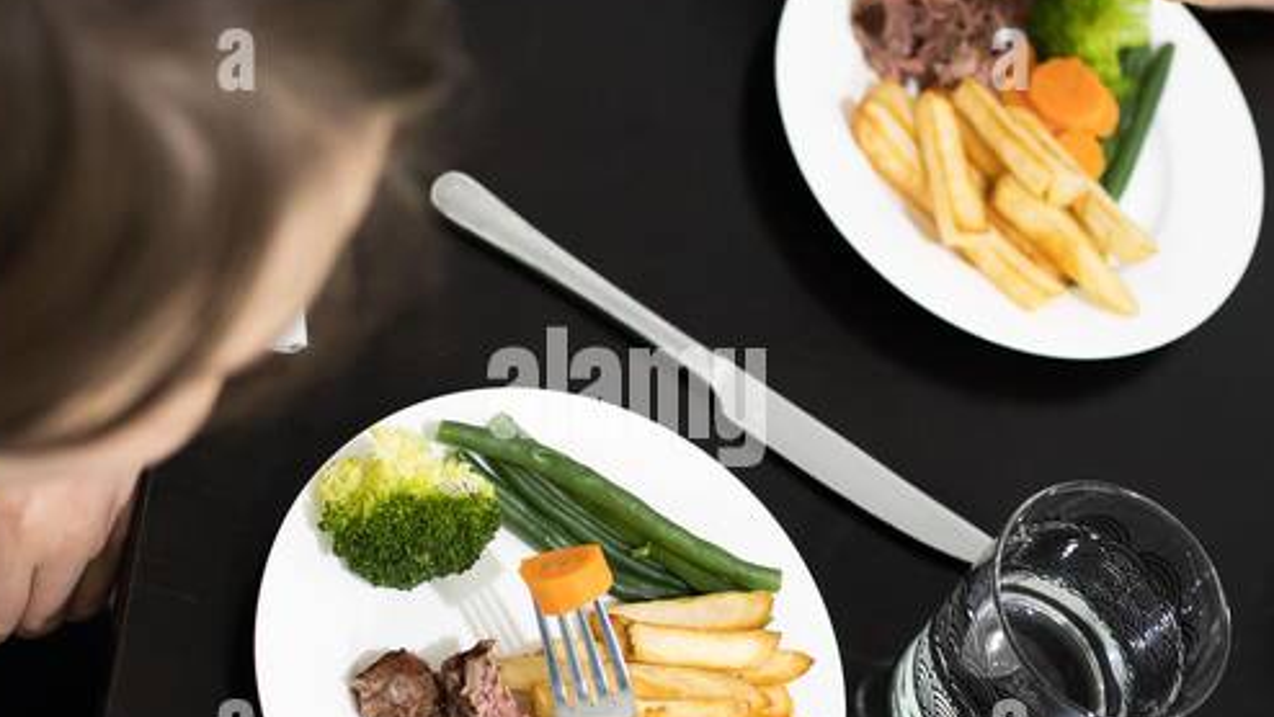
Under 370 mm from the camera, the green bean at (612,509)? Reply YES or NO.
NO

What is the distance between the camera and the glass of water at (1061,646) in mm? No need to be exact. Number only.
903

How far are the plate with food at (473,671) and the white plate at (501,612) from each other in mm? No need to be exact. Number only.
35

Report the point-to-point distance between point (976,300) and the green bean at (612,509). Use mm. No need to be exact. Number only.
173

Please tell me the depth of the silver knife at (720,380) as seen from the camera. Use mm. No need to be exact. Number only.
947

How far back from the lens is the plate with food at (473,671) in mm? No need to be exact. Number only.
853

